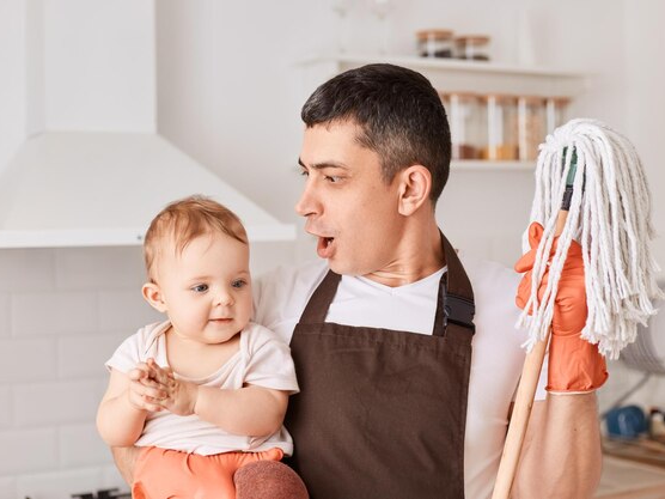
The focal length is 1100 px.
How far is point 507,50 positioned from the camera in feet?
13.5

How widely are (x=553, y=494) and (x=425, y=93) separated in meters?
0.78

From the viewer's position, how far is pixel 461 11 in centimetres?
398

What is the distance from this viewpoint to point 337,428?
6.70ft

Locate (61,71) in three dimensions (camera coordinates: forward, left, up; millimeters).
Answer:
(2954, 726, 477)

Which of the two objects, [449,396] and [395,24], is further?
[395,24]

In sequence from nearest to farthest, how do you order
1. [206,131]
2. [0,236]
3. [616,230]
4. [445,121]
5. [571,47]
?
[616,230] → [445,121] → [0,236] → [206,131] → [571,47]

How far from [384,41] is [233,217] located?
1.85 metres

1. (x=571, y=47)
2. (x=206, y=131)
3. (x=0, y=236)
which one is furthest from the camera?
(x=571, y=47)

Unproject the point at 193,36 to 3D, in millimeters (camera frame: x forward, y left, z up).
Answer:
(3467, 438, 669)

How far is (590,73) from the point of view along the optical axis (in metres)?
4.11

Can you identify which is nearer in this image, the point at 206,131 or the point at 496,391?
the point at 496,391

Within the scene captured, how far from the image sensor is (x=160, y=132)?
339 cm

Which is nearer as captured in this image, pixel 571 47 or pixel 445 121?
pixel 445 121

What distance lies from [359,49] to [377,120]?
1.78 metres

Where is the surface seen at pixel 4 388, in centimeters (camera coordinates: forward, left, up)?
(322, 96, -41)

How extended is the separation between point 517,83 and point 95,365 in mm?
1847

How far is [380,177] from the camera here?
6.81 ft

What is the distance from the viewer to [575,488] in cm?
195

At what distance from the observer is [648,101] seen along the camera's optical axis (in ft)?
14.0

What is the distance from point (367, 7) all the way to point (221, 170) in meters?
0.78

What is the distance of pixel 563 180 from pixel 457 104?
6.68ft

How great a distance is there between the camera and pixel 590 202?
1789 mm
